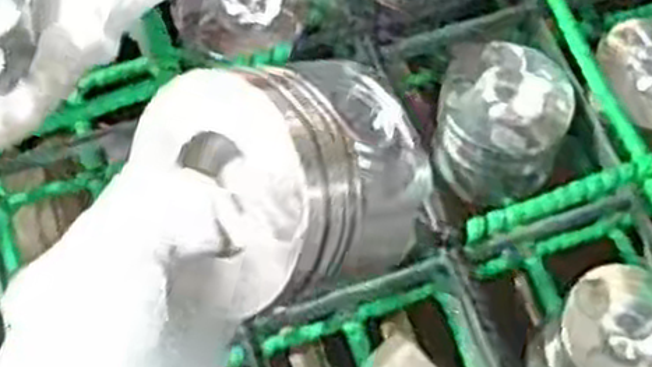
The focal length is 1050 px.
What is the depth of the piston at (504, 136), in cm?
73.5
